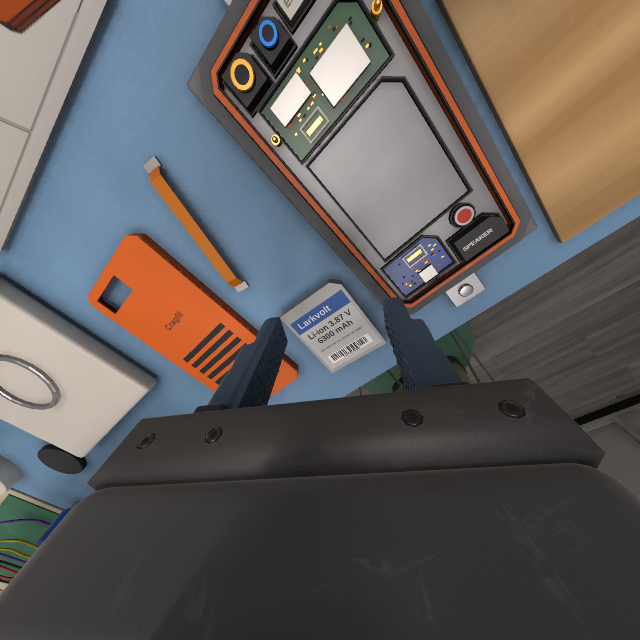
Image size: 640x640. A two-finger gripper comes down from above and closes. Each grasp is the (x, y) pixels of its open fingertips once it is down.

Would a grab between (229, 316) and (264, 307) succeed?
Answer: No

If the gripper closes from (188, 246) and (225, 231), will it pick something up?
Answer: Yes

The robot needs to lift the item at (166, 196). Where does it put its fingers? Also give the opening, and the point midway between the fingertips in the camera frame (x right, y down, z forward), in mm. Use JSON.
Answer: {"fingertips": [[184, 243], [217, 220]], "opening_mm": 33, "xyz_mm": [-86, -63, 174]}

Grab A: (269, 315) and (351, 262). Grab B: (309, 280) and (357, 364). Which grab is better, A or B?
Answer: B

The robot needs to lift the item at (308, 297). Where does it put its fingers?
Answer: [[301, 288], [362, 361]]

